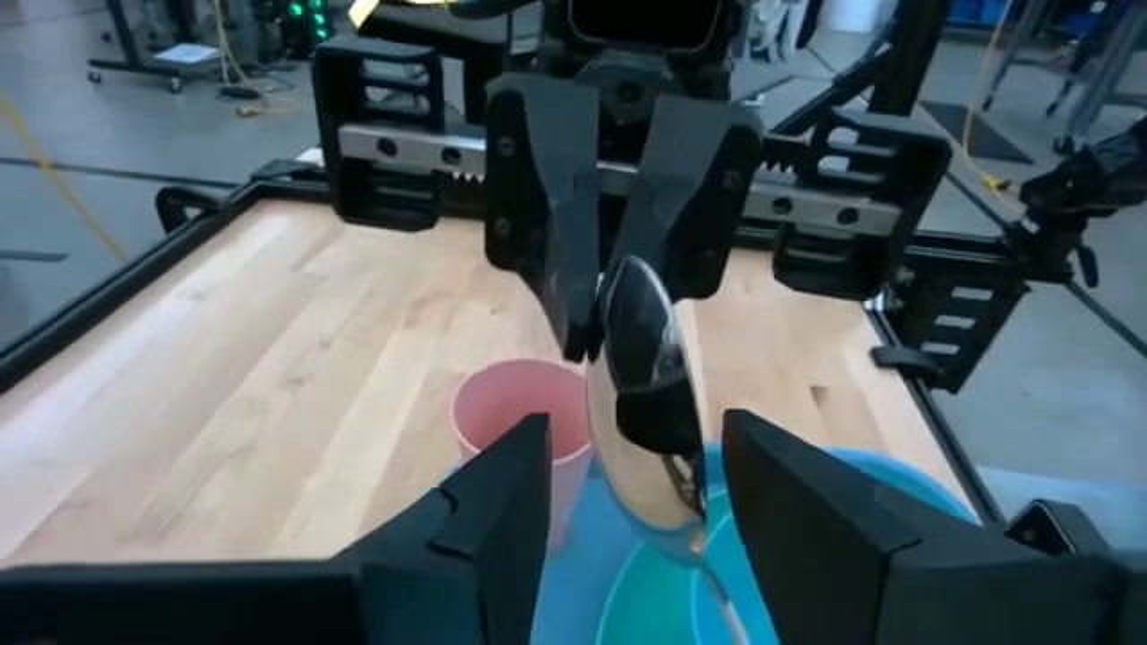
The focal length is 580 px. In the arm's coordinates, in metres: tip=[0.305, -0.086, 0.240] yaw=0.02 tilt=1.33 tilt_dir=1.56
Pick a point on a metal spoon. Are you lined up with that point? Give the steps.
Metal spoon: pixel (640, 364)
Spot straight below the gripper: (631, 430)
Gap right in the picture ≈ -0.001 m
Gap up in the picture ≈ -0.002 m
Picture right, in the arm's axes = (cos(yaw), sin(yaw)) = (cos(0.02), sin(0.02)) = (1.000, 0.020)
Picture up, in the arm's axes = (-sin(yaw), cos(yaw)) = (-0.020, 1.000)
Move = gap right · picture right + gap up · picture up = -0.001 · (1.000, 0.020) + (-0.002) · (-0.020, 1.000) = (-0.001, -0.002) m
New position = tip + move = (0.305, -0.086) + (-0.001, -0.002) = (0.304, -0.088) m
Length of the move = √((-0.001)² + (-0.002)²) = 0.002 m
Lined up (within 0.02 m)? 0.002 < 0.02, so yes
